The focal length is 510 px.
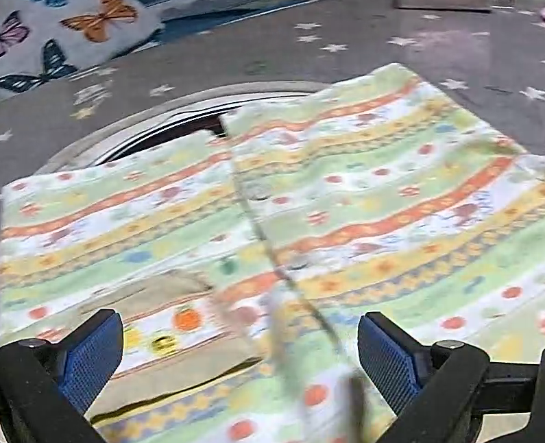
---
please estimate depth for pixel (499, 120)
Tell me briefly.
Pixel (499, 120) sits 13.5 in from the camera.

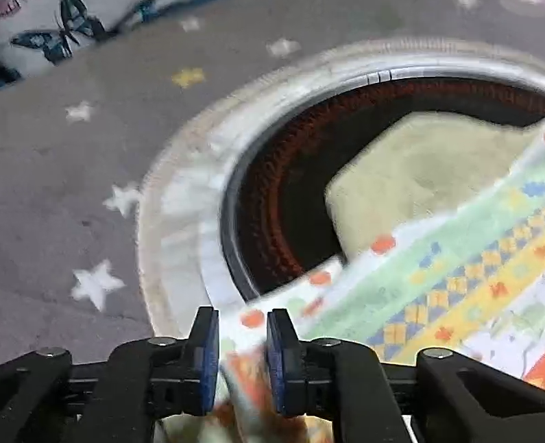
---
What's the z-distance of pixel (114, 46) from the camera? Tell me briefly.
The camera is separated from pixel (114, 46) by 17.1 in.

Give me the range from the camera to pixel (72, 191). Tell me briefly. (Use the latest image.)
The camera sees pixel (72, 191) at a depth of 11.2 in.

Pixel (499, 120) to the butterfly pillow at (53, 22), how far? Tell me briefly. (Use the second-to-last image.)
A string stretched from pixel (499, 120) to the butterfly pillow at (53, 22) would measure 55.2 in.

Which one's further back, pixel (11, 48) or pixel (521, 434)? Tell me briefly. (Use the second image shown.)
Between pixel (11, 48) and pixel (521, 434), the more distant from the lens is pixel (11, 48).

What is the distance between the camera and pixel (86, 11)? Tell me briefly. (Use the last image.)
Pixel (86, 11) is at a depth of 47.8 in.

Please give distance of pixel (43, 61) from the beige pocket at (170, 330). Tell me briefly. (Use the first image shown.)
The distance separating pixel (43, 61) and the beige pocket at (170, 330) is roughly 53.0 in.

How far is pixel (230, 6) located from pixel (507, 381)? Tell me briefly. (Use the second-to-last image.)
The straight-line distance between pixel (230, 6) and pixel (507, 381) is 78.7 in.

